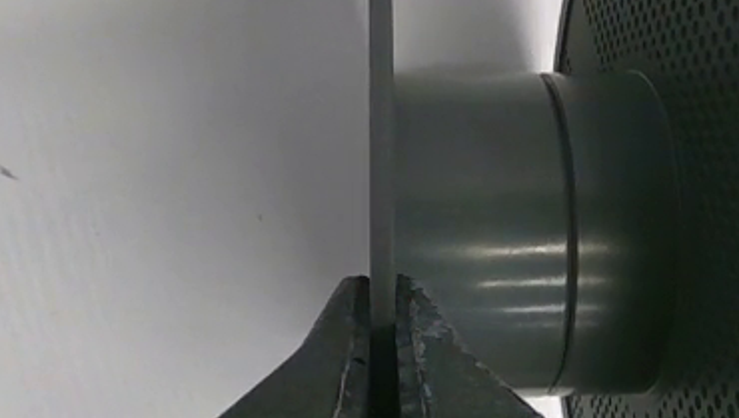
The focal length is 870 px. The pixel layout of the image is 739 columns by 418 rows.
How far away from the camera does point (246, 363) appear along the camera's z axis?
321mm

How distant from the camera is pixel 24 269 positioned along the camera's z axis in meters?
0.31

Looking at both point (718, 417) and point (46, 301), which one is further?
point (46, 301)

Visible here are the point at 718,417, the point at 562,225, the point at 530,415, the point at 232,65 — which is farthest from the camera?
the point at 232,65

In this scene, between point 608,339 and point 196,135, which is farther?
point 196,135

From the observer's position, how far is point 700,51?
0.17m

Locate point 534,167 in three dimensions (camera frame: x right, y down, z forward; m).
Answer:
(0.035, -0.009, 0.181)

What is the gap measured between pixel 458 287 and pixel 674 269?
0.04 m

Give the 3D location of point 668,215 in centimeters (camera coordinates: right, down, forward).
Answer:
(6.2, 0.1, 17.6)

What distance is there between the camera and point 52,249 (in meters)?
0.31

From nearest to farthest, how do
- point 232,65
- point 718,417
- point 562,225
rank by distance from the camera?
point 718,417
point 562,225
point 232,65

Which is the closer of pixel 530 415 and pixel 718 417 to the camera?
pixel 530 415

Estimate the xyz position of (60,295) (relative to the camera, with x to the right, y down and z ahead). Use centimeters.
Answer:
(-10.9, 3.0, 31.2)

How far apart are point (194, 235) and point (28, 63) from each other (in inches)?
3.25

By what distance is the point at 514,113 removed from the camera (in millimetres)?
188

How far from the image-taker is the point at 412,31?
12.38 inches

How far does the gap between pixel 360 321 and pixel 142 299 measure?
0.701 ft

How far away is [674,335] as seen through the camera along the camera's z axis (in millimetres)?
176

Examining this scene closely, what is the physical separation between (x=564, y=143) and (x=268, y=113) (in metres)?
0.15

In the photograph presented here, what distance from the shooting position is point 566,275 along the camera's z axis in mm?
177

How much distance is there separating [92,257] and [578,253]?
0.20m

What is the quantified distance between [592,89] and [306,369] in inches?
4.62

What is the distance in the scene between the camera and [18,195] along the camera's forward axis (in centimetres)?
30.8
